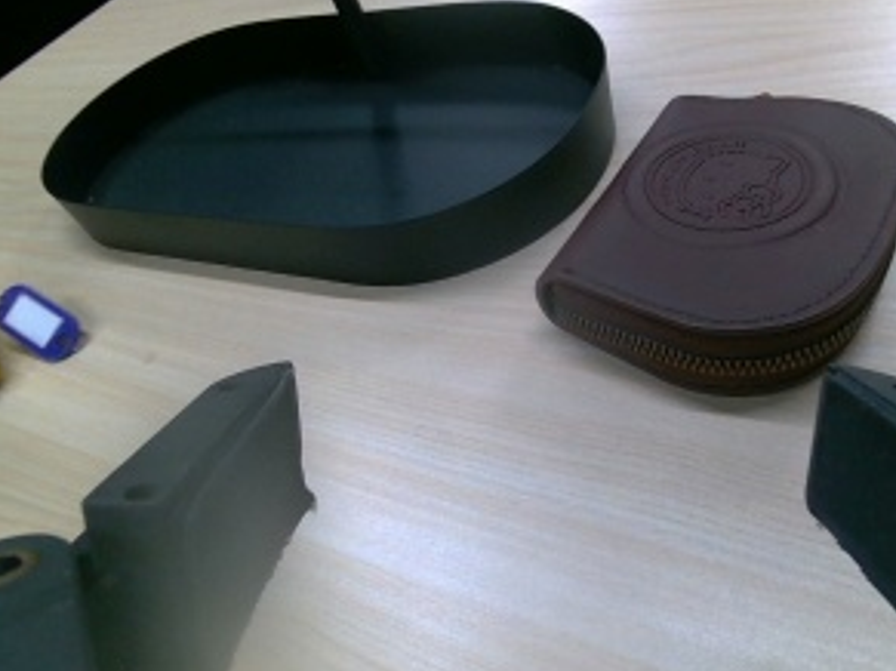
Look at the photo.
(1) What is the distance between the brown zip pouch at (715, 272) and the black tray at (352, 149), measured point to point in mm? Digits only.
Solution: 202
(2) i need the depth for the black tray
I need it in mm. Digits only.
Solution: 317
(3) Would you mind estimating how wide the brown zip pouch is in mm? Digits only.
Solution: 83
